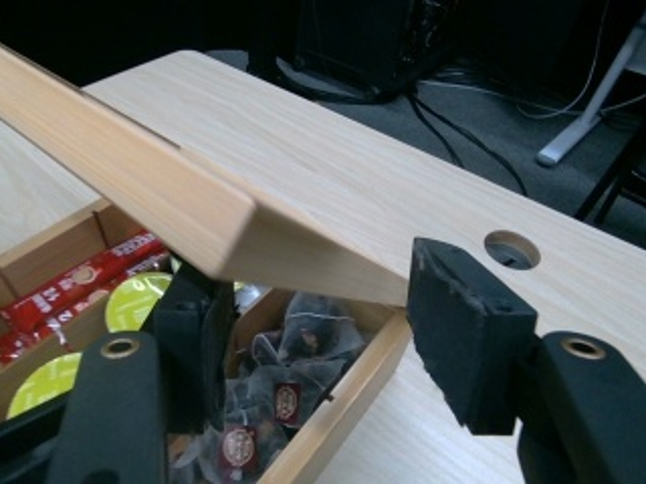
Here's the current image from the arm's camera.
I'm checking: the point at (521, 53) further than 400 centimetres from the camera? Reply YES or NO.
NO
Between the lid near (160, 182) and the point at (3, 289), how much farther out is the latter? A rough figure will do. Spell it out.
nineteen centimetres
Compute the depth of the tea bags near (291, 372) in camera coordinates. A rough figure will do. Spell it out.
twenty-three centimetres
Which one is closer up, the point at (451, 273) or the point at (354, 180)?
the point at (451, 273)
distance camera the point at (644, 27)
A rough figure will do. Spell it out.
one hundred fifty-five centimetres
